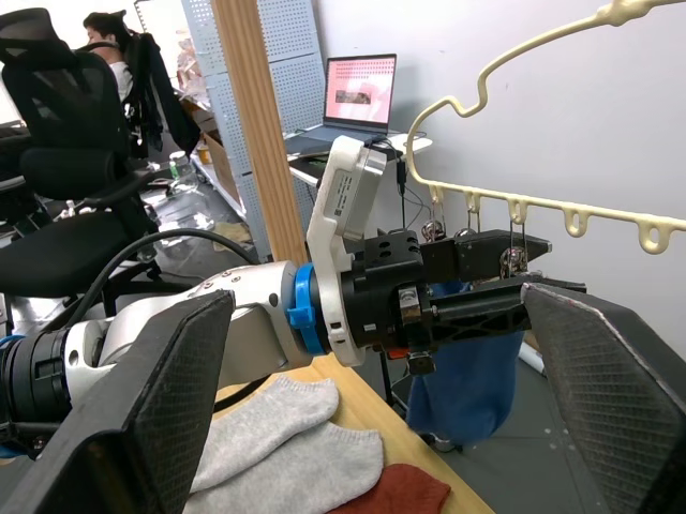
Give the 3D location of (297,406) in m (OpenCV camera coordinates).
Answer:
(-0.046, 0.156, 0.424)

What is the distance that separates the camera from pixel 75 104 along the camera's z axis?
1.470m

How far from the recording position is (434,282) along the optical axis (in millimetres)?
253

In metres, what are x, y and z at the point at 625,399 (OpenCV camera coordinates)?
(0.047, 0.024, 0.068)

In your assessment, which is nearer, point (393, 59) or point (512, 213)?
point (512, 213)

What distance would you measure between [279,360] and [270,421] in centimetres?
21.5

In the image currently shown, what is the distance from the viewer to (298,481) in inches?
14.10

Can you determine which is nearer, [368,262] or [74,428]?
[74,428]

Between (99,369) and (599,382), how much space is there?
220mm

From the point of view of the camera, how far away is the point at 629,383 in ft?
0.222

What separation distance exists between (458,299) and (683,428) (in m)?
0.149

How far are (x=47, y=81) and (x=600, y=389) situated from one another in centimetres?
186.2

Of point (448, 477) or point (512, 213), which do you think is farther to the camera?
point (448, 477)

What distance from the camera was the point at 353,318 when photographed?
0.211m

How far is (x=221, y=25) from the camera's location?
1.482ft

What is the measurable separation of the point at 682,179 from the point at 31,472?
3.422 ft

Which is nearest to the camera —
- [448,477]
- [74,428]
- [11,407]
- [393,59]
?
[74,428]

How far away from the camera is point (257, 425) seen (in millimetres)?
412

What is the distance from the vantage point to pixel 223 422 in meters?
0.425

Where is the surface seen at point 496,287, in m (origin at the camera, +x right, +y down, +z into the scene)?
(0.074, 0.016, 0.202)

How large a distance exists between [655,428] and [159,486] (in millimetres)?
77

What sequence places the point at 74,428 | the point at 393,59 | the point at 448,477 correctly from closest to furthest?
the point at 74,428 → the point at 448,477 → the point at 393,59

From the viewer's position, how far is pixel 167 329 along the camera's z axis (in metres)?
0.078
